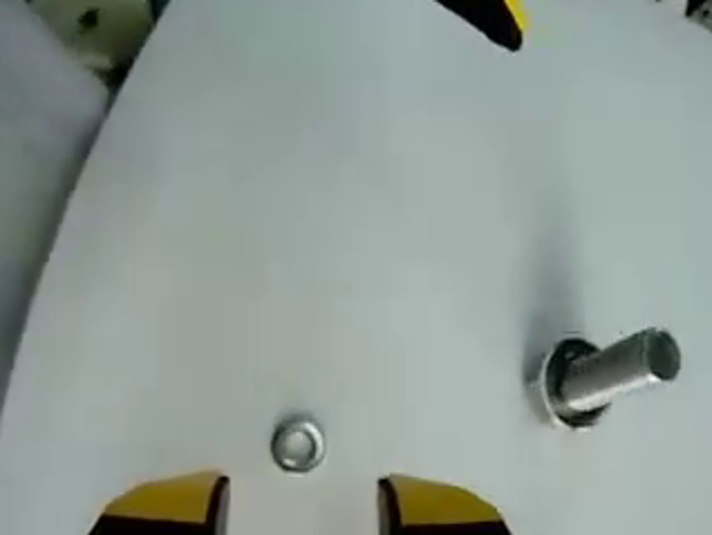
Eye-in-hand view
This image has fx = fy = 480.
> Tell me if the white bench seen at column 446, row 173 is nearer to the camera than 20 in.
yes
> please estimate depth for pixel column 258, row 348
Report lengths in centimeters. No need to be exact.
The depth is 18 cm.
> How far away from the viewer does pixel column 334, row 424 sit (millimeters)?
About 168 mm from the camera.
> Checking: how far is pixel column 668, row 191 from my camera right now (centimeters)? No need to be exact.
About 24 cm.
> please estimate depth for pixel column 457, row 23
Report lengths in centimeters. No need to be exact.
27 cm or so.
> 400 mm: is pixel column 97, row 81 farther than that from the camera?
no
